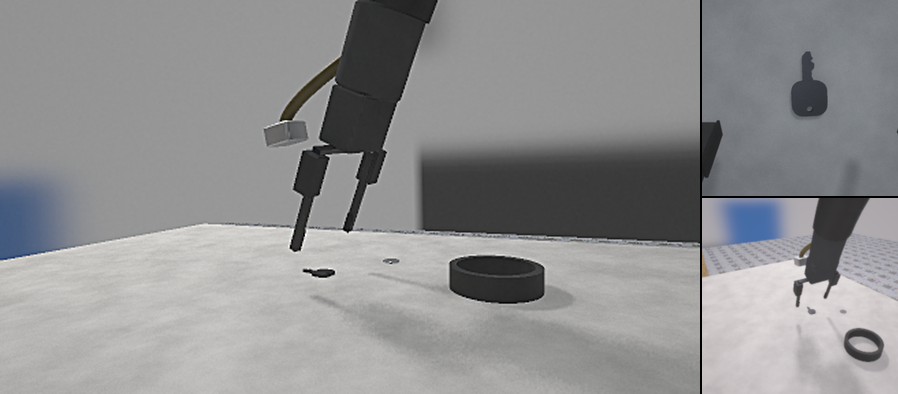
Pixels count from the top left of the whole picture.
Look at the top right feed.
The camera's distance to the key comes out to 154 millimetres.
